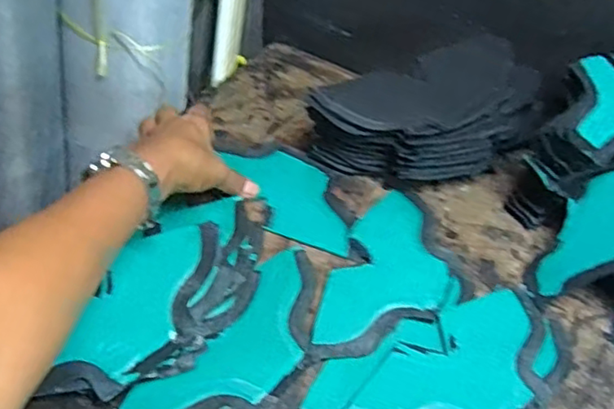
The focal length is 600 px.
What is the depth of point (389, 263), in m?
0.477
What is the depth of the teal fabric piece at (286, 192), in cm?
54.2
